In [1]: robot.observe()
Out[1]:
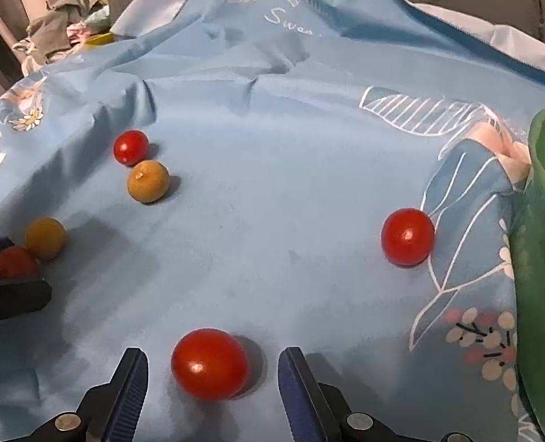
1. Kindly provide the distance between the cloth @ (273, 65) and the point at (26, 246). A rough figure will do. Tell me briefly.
They're about 256mm apart.
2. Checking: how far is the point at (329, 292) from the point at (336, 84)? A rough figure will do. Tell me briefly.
Estimated: 162mm.
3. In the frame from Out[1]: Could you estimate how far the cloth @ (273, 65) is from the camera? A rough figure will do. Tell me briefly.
Somewhere near 304mm.
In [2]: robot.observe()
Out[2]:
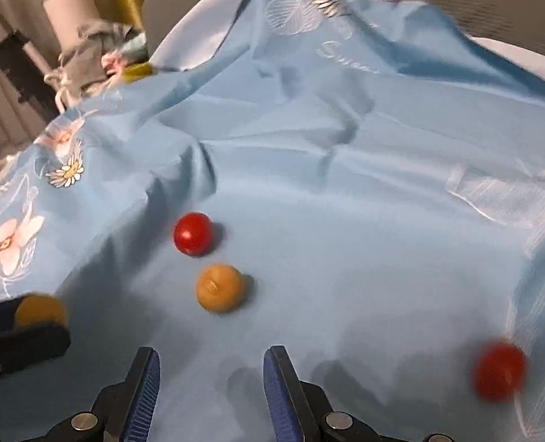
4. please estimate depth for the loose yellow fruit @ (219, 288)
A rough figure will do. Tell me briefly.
The camera is 176mm from the loose yellow fruit @ (219, 288).
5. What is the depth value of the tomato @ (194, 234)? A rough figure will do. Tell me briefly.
I'd estimate 213mm.
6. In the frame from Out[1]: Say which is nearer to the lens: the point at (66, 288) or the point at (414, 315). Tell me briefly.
the point at (414, 315)
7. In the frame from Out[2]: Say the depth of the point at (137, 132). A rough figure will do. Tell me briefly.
The camera is 341mm from the point at (137, 132).
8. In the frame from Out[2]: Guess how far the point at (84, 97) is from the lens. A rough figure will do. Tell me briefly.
It's about 580mm away.
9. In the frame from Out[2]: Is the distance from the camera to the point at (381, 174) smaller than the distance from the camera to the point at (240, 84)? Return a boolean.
True
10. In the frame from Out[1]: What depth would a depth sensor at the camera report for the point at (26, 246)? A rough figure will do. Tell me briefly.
Looks like 168mm.
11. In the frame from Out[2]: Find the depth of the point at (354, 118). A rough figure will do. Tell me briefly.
The camera is 299mm from the point at (354, 118).
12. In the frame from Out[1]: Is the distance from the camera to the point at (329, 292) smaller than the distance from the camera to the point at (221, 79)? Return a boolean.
True
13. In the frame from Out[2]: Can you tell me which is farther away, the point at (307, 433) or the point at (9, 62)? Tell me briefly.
The point at (9, 62), I'd say.
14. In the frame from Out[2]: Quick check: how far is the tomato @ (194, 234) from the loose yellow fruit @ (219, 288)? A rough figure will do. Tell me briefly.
51mm
